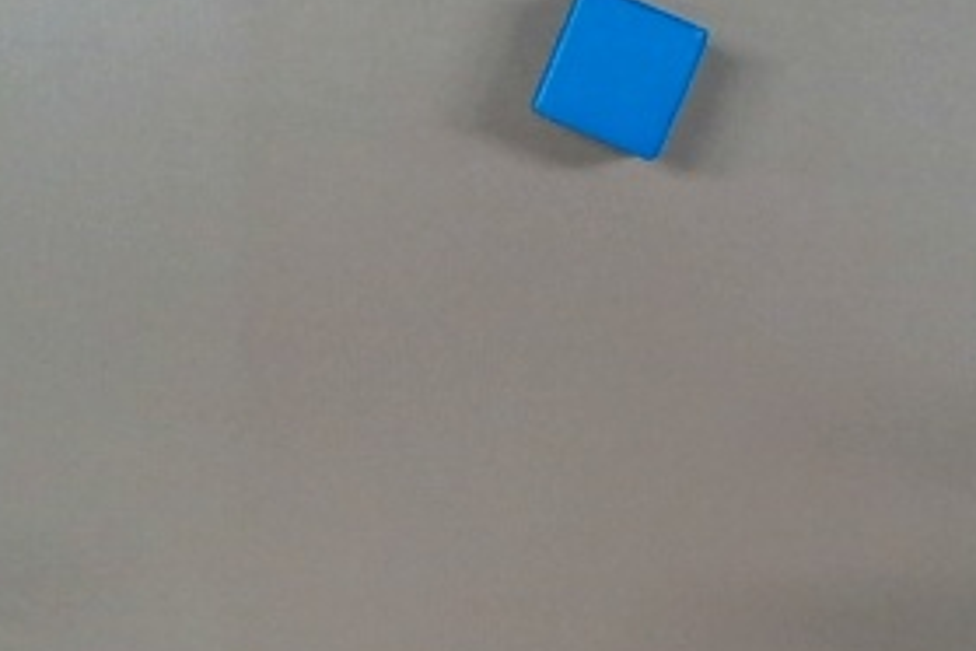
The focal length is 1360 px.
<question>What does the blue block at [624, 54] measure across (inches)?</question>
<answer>approx. 1.9 inches</answer>
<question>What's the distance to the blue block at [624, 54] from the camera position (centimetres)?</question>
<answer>approx. 48.3 centimetres</answer>
